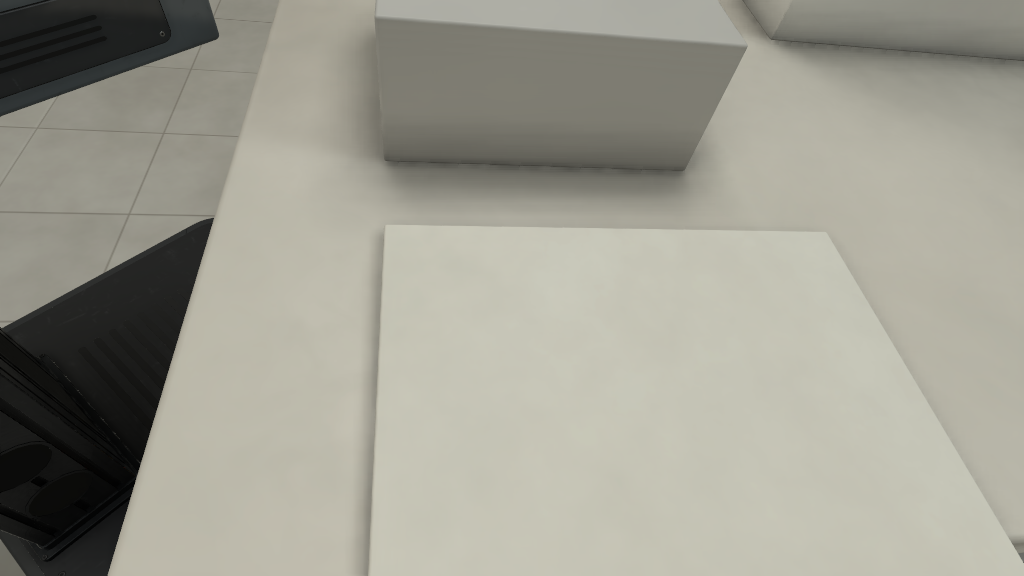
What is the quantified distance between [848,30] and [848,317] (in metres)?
0.384

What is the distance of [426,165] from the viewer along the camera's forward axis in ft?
1.213

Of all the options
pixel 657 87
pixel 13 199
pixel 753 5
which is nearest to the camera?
pixel 657 87

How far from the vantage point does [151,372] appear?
2.612 feet

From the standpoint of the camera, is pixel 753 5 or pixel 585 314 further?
pixel 753 5

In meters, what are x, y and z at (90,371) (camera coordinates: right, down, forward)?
(-0.614, 0.122, 0.786)

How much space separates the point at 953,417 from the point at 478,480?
273 mm

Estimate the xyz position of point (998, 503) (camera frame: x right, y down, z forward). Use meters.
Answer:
(0.250, 0.111, 0.277)

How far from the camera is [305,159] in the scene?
1.171ft

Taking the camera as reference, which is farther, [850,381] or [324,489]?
[850,381]

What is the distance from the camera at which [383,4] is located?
0.295m

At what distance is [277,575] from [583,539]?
0.126m

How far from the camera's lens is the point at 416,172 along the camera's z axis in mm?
364

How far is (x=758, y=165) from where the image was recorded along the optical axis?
42.2 cm

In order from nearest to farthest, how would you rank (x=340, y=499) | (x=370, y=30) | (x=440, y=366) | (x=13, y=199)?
(x=340, y=499)
(x=440, y=366)
(x=370, y=30)
(x=13, y=199)

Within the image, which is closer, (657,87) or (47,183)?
(657,87)

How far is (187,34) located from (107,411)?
574 millimetres

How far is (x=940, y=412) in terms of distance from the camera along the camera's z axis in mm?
306

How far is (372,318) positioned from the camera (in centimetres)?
29.2

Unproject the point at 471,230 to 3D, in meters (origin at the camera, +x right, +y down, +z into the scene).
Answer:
(-0.025, -0.035, 0.329)

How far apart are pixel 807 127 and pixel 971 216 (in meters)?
0.140

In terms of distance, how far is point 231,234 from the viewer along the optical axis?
0.312 m

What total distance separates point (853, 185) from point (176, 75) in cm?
181.0
